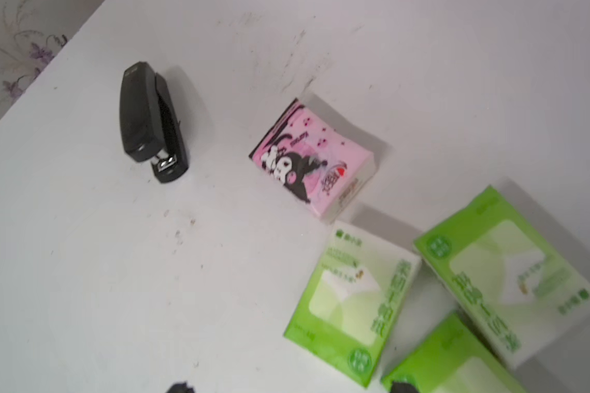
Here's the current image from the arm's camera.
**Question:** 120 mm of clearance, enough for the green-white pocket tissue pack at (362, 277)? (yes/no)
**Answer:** Yes

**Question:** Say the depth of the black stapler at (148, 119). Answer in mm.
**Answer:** 265 mm

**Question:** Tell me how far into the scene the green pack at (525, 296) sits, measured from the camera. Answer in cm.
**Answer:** 16.9 cm

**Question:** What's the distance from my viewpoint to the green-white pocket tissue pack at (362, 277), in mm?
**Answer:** 195 mm

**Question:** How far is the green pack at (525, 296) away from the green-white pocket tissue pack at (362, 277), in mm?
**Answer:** 77 mm

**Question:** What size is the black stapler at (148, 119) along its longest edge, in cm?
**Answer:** 10.1 cm

